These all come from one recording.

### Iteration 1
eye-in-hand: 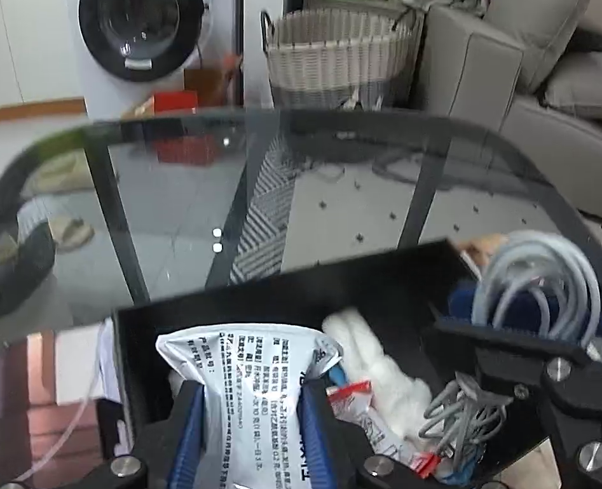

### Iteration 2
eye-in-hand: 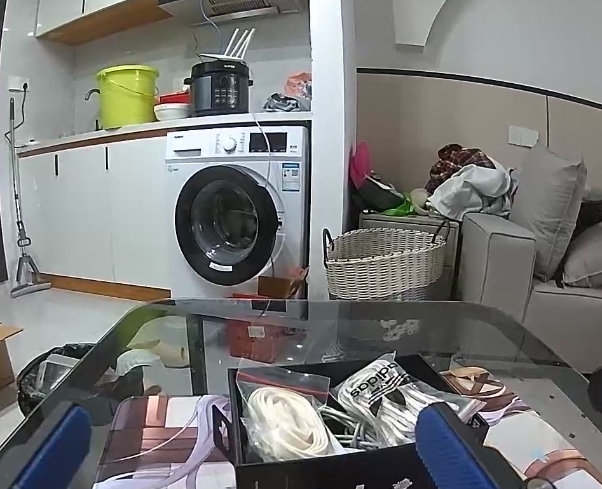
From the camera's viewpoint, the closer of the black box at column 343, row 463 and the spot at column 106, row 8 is the black box at column 343, row 463.
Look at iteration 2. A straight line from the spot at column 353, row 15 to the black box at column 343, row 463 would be 78.1 inches long.
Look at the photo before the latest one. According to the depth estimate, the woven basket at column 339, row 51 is 36.8 inches from the camera.
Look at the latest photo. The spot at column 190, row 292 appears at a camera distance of 65.3 inches.
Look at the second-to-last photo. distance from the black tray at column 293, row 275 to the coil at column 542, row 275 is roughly 4.3 inches
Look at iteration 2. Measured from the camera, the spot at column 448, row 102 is 71.8 inches away.
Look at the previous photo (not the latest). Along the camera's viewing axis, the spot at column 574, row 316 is 4.0 inches out.
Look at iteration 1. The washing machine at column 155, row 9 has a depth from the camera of 42.5 inches.
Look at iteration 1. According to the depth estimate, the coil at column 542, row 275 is 4.3 inches from the camera.
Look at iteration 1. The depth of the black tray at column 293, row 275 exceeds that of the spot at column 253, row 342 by 2.4 inches.
